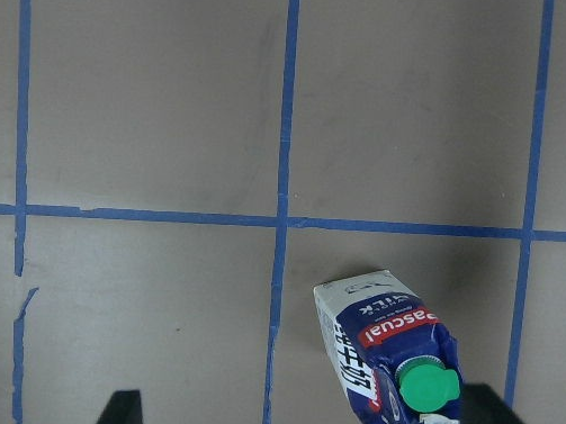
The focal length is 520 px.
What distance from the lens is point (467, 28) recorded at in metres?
0.486

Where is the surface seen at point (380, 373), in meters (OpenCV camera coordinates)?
(0.061, 0.101, 0.329)

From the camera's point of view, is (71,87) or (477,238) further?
(477,238)

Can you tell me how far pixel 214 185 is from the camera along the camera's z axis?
0.488m

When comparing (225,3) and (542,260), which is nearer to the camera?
(225,3)

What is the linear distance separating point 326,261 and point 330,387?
0.415 feet

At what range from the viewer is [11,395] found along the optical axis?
0.498 m

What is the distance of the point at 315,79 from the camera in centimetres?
48.3

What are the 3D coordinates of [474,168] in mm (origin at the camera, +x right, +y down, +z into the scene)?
(182, -42, 502)

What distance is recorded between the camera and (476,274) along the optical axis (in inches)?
20.23

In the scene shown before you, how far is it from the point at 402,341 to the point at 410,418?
1.79 inches

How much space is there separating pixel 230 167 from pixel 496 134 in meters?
0.254

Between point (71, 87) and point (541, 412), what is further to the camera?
point (541, 412)

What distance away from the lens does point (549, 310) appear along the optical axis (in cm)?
52.3

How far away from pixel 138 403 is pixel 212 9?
0.406 meters

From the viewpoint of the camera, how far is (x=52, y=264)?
486 millimetres

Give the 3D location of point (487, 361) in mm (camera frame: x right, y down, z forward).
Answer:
(203, 148, 525)

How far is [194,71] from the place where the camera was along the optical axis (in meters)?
0.475

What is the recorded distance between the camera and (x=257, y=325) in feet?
1.660

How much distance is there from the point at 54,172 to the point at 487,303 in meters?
0.434

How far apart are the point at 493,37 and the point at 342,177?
0.190 metres
